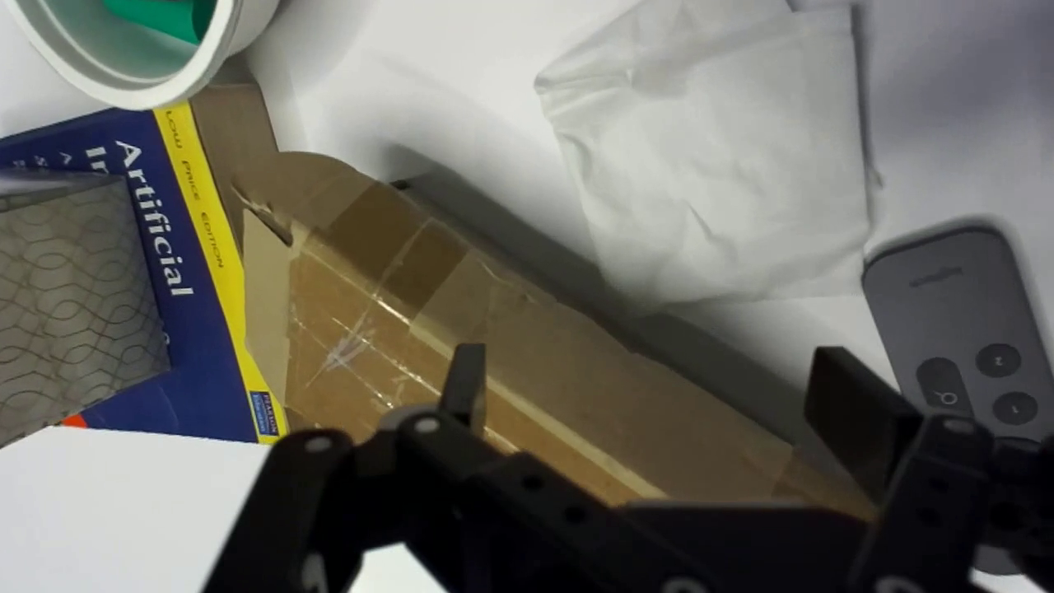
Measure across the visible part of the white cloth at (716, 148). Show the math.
True size ~ 10.8 cm
Edge pixels: (565, 160), (859, 138)
Apparent size = sqrt((859 - 565)**2 + (160 - 138)**2) = 295 px
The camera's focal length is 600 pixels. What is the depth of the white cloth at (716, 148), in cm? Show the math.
Depth = focal length * true size / apparent size = 600 * 10.8 / 295 = 22.0 cm
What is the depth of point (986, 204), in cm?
20.5
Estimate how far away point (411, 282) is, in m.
0.223
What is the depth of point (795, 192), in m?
0.224
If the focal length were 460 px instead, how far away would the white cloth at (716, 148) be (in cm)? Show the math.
Depth = focal length * true size / apparent size = 460 * 10.8 / 295 = 16.8 cm
